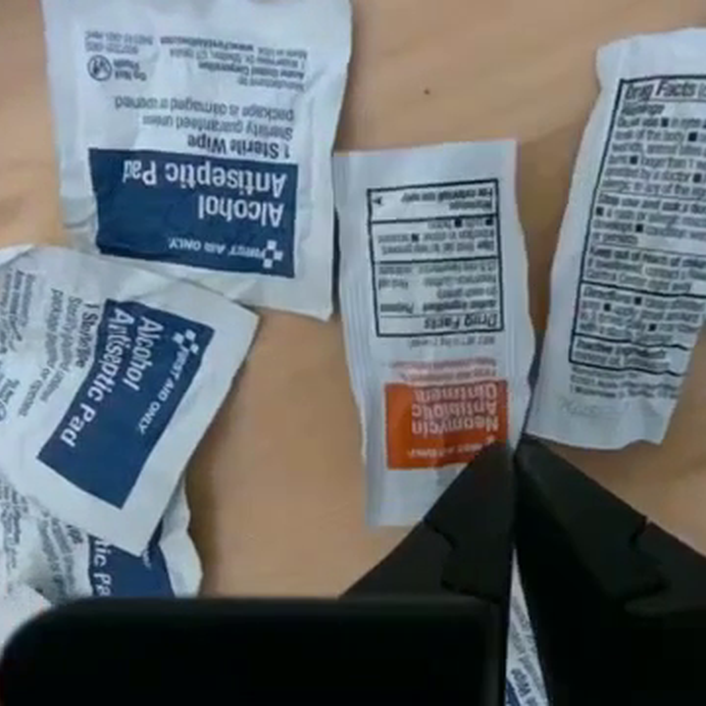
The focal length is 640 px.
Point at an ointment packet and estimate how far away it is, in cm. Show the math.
Position in the image: (442, 322)
Edge pixels: (346, 341), (530, 324)
Apparent span = √((530 - 346)² + (341 - 324)²) = 185 px
True span ≈ 3.0 cm
Depth = focal length · true span / apparent span = 640 · 3.0 / 185 = 10.4 cm
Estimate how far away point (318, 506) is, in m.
0.114
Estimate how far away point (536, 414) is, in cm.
10.4
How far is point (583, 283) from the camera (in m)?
0.097
